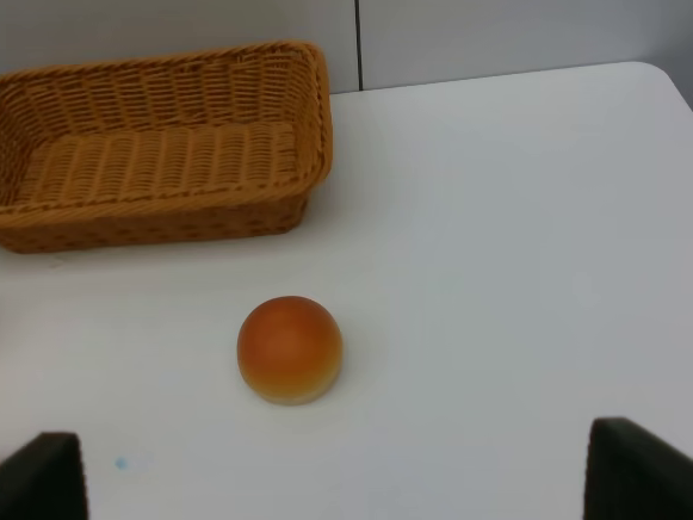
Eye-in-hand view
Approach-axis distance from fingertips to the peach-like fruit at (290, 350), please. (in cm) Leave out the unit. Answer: 27.0
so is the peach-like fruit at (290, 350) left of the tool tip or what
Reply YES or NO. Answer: YES
